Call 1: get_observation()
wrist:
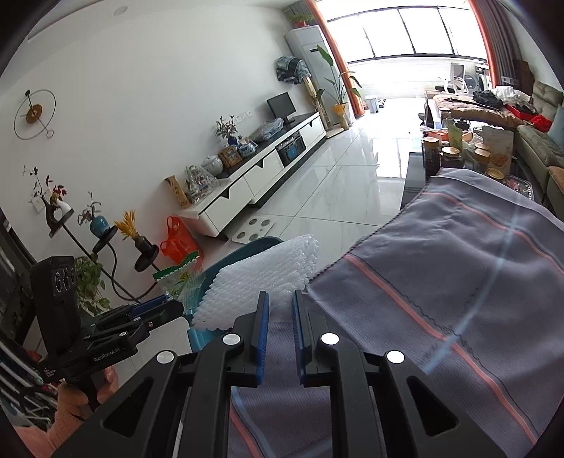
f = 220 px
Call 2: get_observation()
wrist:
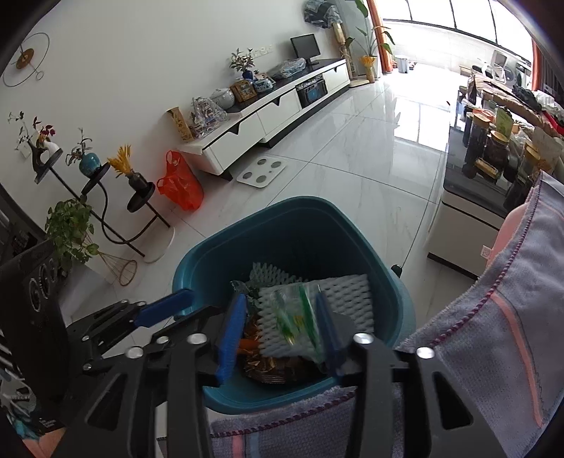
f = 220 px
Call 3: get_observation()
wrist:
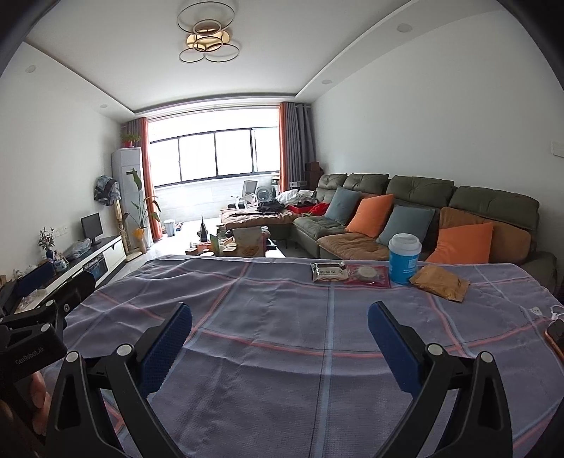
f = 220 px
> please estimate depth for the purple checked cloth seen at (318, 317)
The depth is 0.275 metres.
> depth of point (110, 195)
Roughly 2.394 metres from the viewpoint.
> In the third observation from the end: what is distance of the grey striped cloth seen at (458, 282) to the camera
About 0.131 metres.
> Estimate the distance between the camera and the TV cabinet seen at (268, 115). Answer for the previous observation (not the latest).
Estimated at 1.445 metres.
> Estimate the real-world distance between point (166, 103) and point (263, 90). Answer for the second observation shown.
That's roughly 0.760 metres.
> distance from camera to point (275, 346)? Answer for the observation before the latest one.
About 0.202 metres.
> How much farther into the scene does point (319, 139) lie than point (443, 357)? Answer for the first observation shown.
Roughly 2.354 metres farther from the camera.
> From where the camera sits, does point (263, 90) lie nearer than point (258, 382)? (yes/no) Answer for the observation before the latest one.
No.
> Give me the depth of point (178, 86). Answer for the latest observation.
Roughly 2.228 metres from the viewpoint.
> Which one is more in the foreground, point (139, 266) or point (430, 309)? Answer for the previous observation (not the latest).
I'd say point (430, 309).
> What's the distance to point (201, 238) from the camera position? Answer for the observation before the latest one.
About 1.264 metres from the camera.
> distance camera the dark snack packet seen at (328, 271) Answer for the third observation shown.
It's about 0.378 metres away.
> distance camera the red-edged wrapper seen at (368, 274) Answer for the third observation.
Looks like 0.362 metres.
